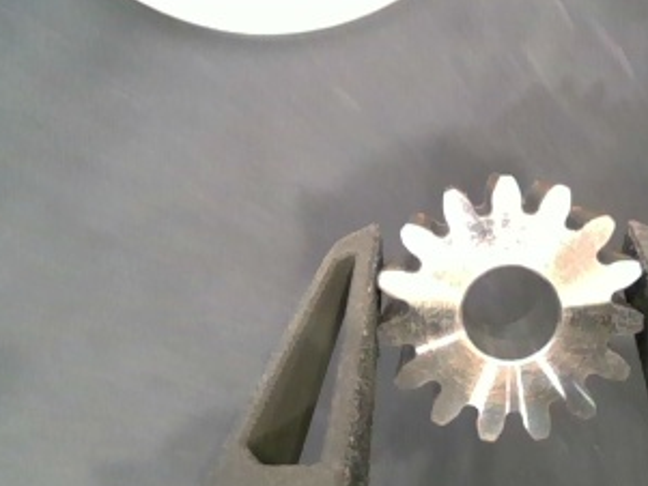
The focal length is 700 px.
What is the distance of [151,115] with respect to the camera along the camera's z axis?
19.7cm

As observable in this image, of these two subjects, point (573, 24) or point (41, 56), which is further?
point (41, 56)

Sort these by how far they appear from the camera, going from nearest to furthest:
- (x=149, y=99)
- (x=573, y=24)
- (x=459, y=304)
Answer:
1. (x=459, y=304)
2. (x=573, y=24)
3. (x=149, y=99)

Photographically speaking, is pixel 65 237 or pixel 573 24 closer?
pixel 573 24

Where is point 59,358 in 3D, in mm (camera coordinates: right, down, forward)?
(-72, 32, 206)

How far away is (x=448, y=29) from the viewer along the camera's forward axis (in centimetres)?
18.1

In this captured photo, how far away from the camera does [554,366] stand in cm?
10.3

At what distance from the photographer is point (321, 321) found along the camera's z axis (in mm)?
98

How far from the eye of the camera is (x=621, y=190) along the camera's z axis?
175 millimetres

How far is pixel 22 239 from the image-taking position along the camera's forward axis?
20.6 centimetres

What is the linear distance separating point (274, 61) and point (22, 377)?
112 millimetres

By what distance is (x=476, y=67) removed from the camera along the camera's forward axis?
0.592 feet

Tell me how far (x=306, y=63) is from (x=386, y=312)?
9.9cm

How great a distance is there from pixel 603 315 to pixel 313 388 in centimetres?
4.5

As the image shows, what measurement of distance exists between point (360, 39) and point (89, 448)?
0.445 ft

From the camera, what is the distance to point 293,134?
19.0 cm

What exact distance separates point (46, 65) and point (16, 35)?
0.035ft

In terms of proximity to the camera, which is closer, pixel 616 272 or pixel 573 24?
pixel 616 272

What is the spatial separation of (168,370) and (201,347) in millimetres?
12

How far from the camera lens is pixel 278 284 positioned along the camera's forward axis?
19.2cm

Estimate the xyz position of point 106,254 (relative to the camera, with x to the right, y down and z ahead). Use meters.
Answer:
(-0.057, 0.004, 0.202)

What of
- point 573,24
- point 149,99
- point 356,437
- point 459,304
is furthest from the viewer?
point 149,99

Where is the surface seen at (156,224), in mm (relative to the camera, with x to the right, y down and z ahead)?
(-44, -5, 198)
